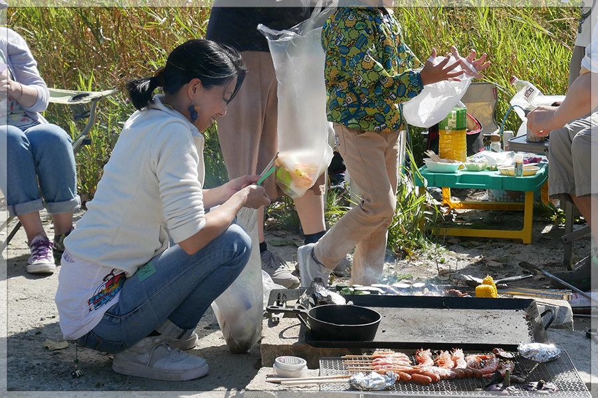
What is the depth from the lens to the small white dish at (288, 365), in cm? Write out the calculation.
Edges: (273, 366), (307, 366)
Physical span across the line of sight ≈ 13.0 cm
Span in the image = 307 - 273 = 34 px
Focal length ≈ 680 px
Distance = focal length · physical span / span in the image = 680 · 13.0 / 34 = 260.0 cm
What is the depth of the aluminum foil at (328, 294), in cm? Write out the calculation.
Edges: (314, 288), (346, 304)
Physical span across the line of sight ≈ 16.7 cm
Span in the image = √((346 - 314)² + (304 - 288)²) = 36 px
Distance = focal length · physical span / span in the image = 680 · 16.7 / 36 = 315.4 cm
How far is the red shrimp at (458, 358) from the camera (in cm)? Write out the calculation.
Edges: (456, 348), (462, 368)
Physical span across the line of sight ≈ 8.3 cm
Span in the image = √((462 - 456)² + (368 - 348)²) = 21 px
Distance = focal length · physical span / span in the image = 680 · 8.3 / 21 = 268.8 cm
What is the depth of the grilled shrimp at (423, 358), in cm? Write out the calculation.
Edges: (415, 359), (433, 359)
Physical span across the line of sight ≈ 7.3 cm
Span in the image = 433 - 415 = 18 px
Distance = focal length · physical span / span in the image = 680 · 7.3 / 18 = 275.8 cm
